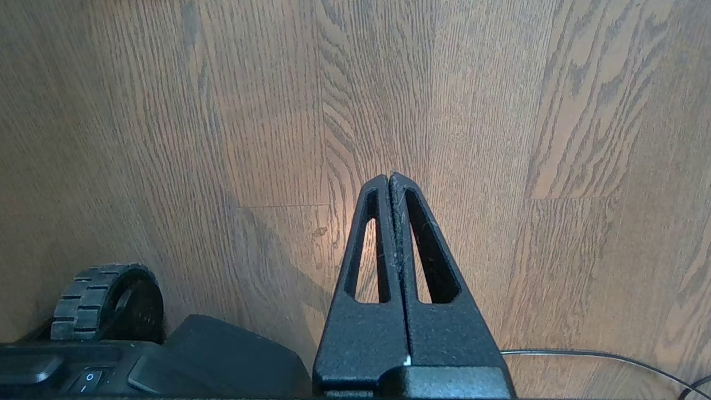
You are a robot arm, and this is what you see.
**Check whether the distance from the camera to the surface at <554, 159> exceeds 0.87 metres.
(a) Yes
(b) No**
(b) No

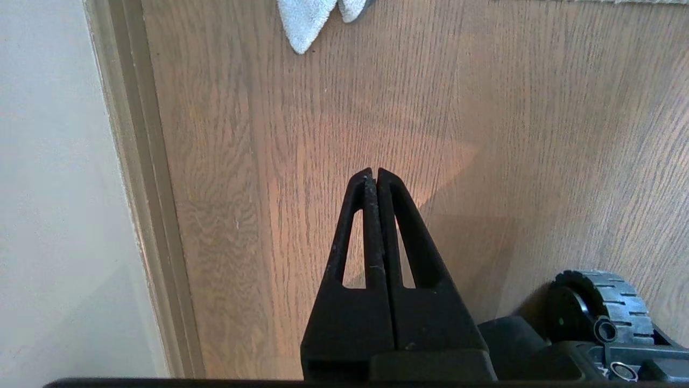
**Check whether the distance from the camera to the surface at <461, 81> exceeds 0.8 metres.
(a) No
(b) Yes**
(a) No

